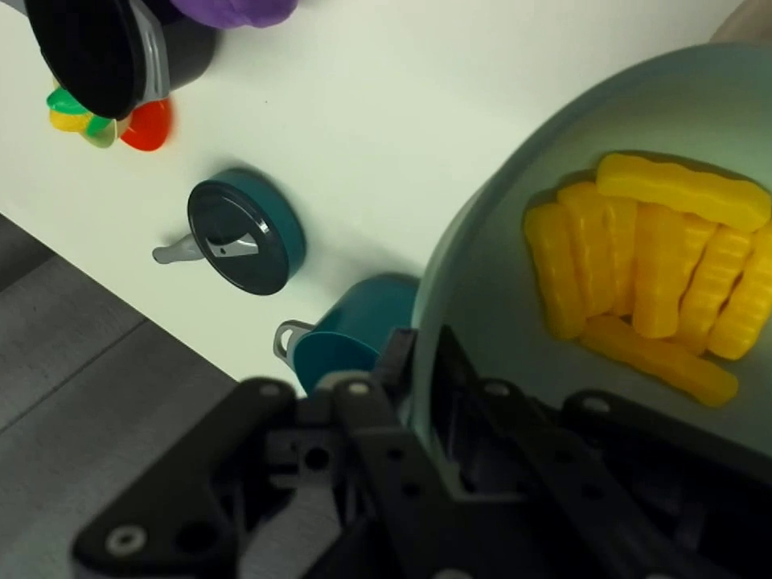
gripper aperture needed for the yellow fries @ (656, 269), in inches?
The yellow fries @ (656, 269): about 3.1 in.
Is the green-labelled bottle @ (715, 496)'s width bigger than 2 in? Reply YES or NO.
I can't tell, because I don't see any green-labelled bottle.
